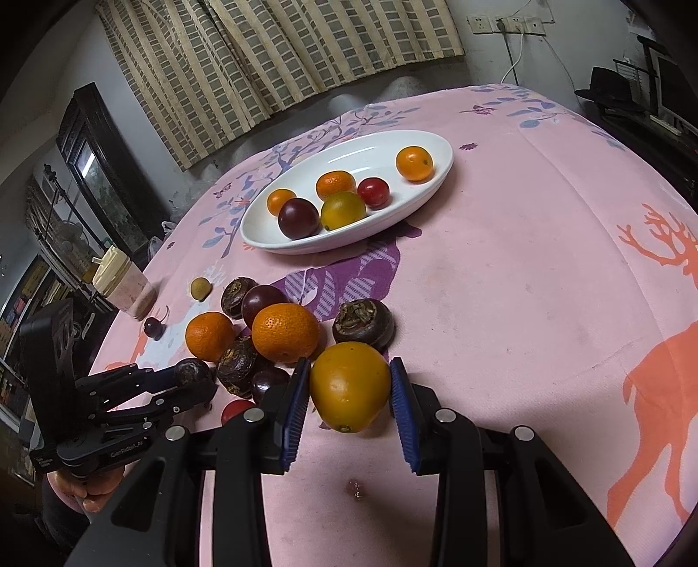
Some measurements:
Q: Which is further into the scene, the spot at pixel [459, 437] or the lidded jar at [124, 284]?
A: It's the lidded jar at [124, 284].
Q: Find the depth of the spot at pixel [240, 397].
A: Its depth is about 0.176 m.
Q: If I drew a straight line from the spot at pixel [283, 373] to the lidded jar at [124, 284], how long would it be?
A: Looks like 0.362 m.
